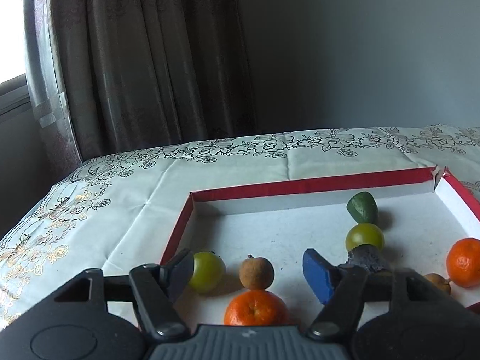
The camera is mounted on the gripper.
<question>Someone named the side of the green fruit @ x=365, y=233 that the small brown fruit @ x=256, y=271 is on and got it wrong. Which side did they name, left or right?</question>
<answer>Right.</answer>
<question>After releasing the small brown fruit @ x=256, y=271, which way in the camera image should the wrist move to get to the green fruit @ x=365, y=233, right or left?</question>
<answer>Right.</answer>
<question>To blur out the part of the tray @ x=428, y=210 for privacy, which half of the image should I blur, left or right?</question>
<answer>Right.</answer>
